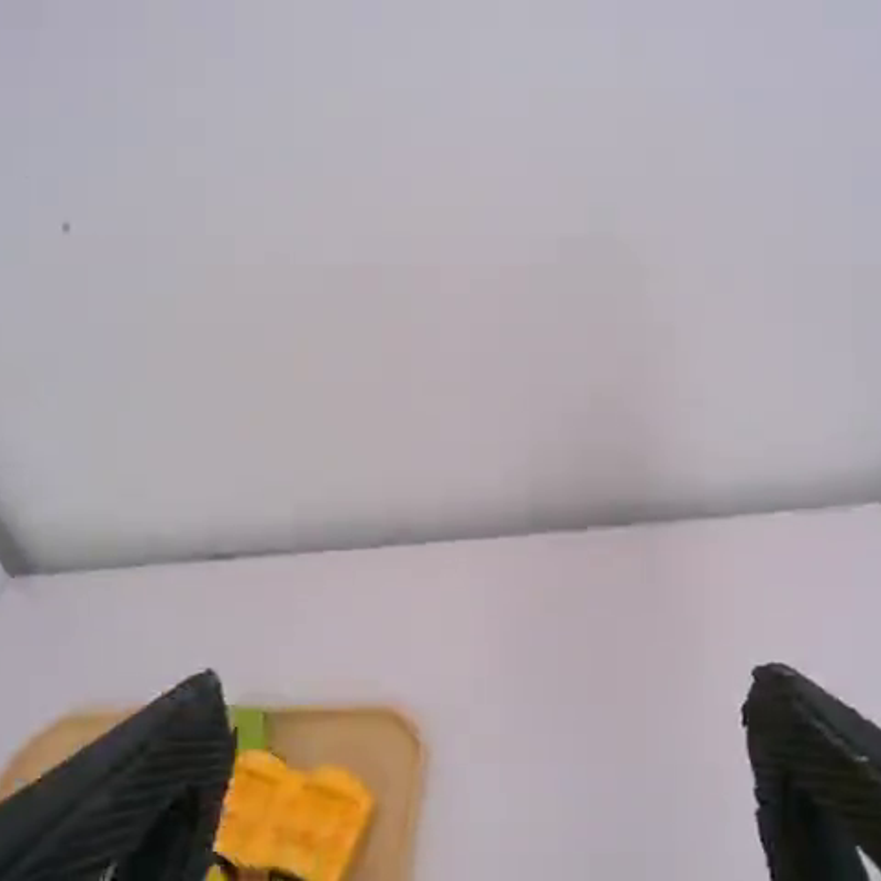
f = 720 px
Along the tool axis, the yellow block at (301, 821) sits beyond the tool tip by 0.178 metres.
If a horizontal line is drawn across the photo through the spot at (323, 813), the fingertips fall above it.
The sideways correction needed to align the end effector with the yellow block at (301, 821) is 0.097 metres to the left.
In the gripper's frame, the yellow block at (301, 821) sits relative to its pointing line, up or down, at 0.266 metres down.
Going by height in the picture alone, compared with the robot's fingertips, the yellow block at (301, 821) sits lower.
